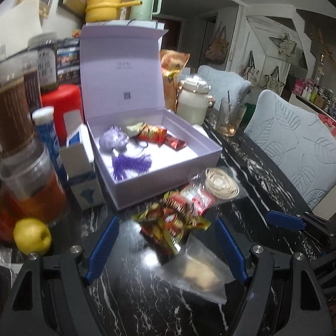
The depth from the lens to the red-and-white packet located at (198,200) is 260 millimetres.
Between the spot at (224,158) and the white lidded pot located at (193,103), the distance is 177 millimetres.
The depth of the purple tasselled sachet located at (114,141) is 319 millimetres.
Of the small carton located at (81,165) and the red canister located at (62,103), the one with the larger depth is the red canister.
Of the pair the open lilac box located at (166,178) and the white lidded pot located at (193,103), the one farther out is the white lidded pot.
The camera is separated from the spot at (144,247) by 195 millimetres.
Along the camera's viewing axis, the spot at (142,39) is 329 millimetres out.
